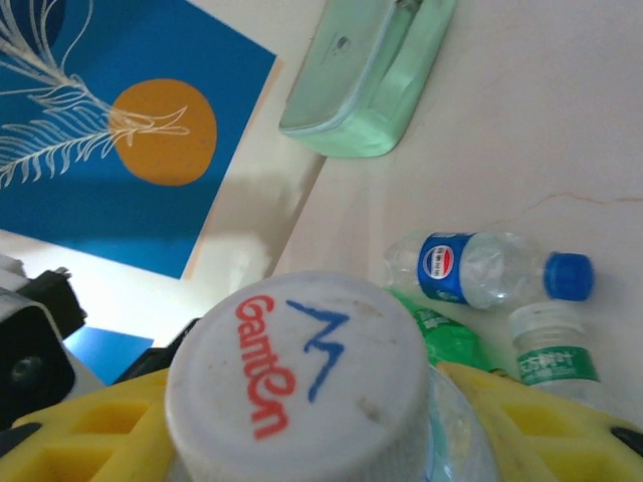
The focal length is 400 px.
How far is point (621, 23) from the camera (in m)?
0.30
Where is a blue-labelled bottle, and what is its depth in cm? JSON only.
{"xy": [478, 270], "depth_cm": 27.8}
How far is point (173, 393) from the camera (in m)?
0.06
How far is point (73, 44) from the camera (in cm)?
52.7
